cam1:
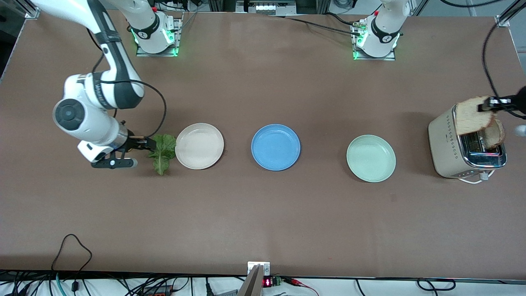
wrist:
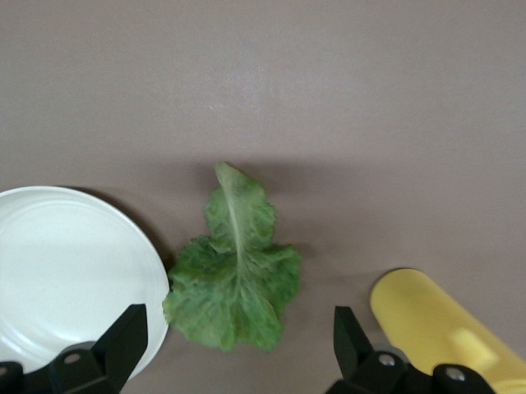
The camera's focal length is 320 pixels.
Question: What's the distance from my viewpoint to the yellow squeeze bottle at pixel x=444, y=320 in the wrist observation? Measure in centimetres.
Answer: 22.0 cm.

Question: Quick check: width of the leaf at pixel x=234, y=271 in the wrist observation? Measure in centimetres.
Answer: 11.2 cm.

